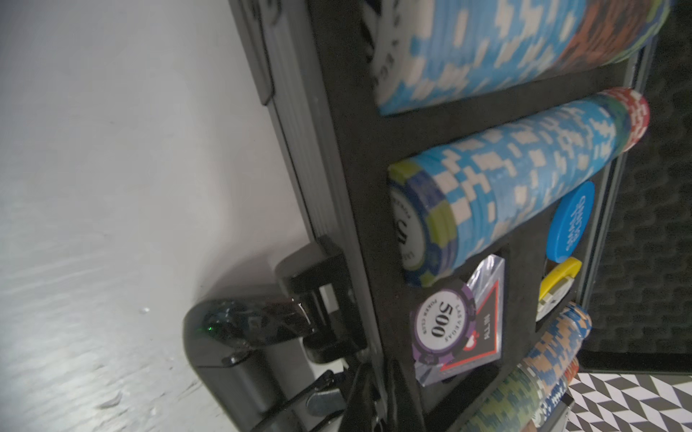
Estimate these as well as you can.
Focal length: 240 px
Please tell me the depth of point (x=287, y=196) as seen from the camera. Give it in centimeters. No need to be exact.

12cm

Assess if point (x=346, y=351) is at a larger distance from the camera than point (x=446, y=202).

yes

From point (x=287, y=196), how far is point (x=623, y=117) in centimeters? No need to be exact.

17cm

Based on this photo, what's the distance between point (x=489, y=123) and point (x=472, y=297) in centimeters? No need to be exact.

7cm

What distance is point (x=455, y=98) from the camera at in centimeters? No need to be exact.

8cm

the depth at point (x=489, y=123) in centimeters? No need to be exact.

9cm

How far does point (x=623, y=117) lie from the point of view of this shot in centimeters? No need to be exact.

12cm

